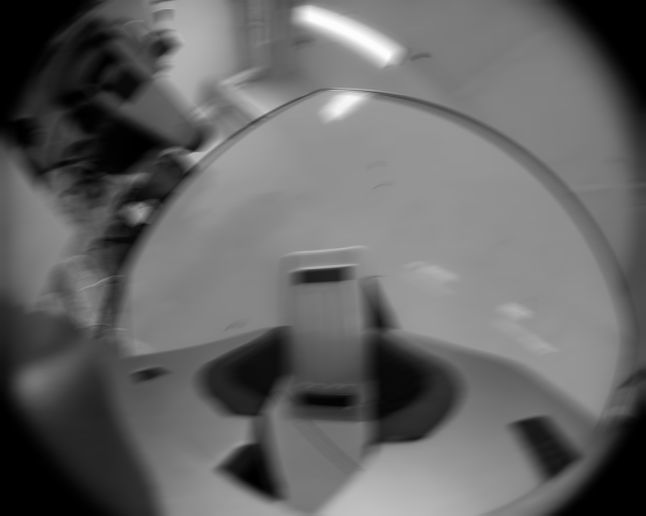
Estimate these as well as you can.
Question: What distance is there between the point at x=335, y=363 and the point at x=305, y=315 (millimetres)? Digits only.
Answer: 33

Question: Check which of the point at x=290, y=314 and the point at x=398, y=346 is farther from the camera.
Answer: point at x=290, y=314

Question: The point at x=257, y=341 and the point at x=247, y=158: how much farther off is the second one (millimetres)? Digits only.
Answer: 177

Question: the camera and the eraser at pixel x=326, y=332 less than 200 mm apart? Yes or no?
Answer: Yes

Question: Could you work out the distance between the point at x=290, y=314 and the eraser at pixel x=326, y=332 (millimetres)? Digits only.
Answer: 26

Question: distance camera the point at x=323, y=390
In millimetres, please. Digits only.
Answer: 73

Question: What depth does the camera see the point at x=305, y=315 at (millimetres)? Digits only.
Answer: 90

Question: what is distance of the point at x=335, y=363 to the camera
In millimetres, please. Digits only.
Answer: 77

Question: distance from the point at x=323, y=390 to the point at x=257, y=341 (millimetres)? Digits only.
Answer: 48

